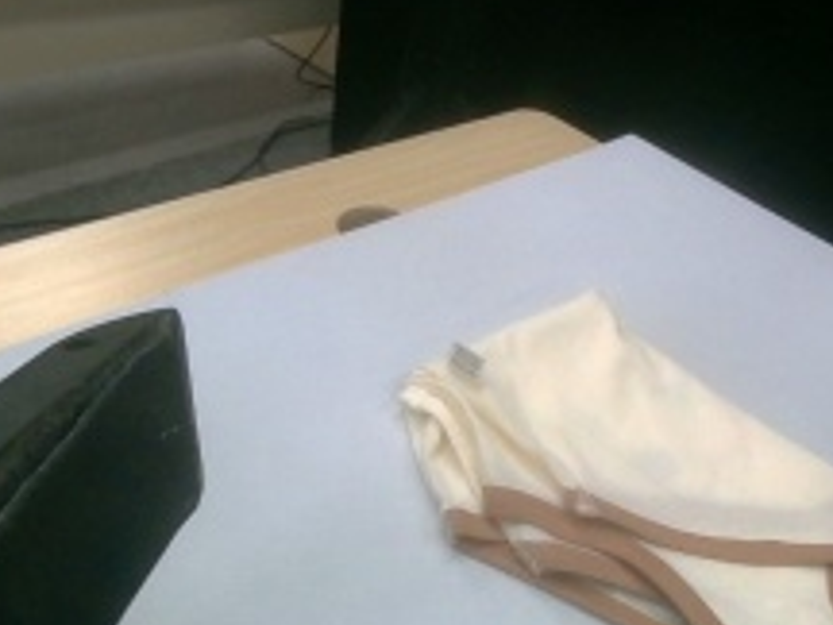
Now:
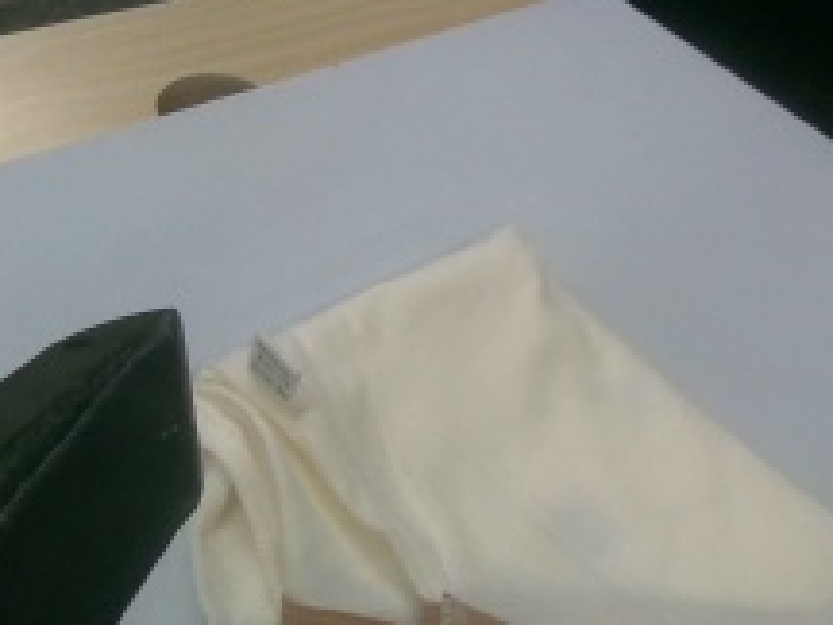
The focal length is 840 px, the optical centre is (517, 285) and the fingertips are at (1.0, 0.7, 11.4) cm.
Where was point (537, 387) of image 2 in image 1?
[619, 384]
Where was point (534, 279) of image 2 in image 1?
[610, 321]
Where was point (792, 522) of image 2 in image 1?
[793, 463]
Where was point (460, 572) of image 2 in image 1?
[585, 479]
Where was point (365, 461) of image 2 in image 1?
[519, 421]
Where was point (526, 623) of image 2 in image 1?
[628, 507]
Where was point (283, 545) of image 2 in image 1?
[479, 458]
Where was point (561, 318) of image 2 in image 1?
[630, 345]
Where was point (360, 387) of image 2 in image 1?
[509, 380]
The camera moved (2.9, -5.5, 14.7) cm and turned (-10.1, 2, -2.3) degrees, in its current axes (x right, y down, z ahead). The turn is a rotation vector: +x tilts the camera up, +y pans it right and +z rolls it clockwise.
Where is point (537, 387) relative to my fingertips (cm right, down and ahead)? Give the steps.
Match in image 1: (619, 384)
Lens distortion: small
Without the rotation = (619, 384) rotated by (10.1, -2, 2.3) degrees = (588, 239)
Parallax in y = 239 - 387 = -148 px
Pixels from centre = 239 - 285 = -46 px
Depth = (focal length * move down - pixels from centre * move ahead) / parallax = (840 * (-5.5) - (-46) * 14.7) / (-148) = (-4620 - (-676.2)) / (-148) = -3943.8 / (-148) = 26.6 cm
Right of the camera = (x - centre x) * depth / focal length = (537 - 517) * 26.6 / 840 = 0.6 cm
Down from the camera = (y - centre y) * depth / focal length = (387 - 285) * 26.6 / 840 = 3.2 cm
Offset = (right, down, depth) - fingertips = (0.6, 3.2, 26.6) - (1.0, 0.7, 11.4) = (-0.4, 2.5, 15.2) cm
Between the fingers? no
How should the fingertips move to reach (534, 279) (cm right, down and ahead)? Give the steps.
Match in image 1: (610, 321)
Lens distortion: small
Without the rotation = (610, 321) rotated by (10.1, -2, 2.3) degrees = (582, 176)
Parallax in y = 176 - 279 = -103 px
Pixels from centre = 176 - 285 = -109 px
Depth = (focal length * move down - pixels from centre * move ahead) / parallax = (840 * (-5.5) - (-109) * 14.7) / (-103) = (-4620 - (-1602.3)) / (-103) = -3017.7 / (-103) = 29.3 cm
Right of the camera = (x - centre x) * depth / focal length = (534 - 517) * 29.3 / 840 = 0.6 cm
Down from the camera = (y - centre y) * depth / focal length = (279 - 285) * 29.3 / 840 = -0.2 cm
Offset = (right, down, depth) - fingertips = (0.6, -0.2, 29.3) - (1.0, 0.7, 11.4) = (-0.4, -0.9, 17.9) cm
Between the fingers? no
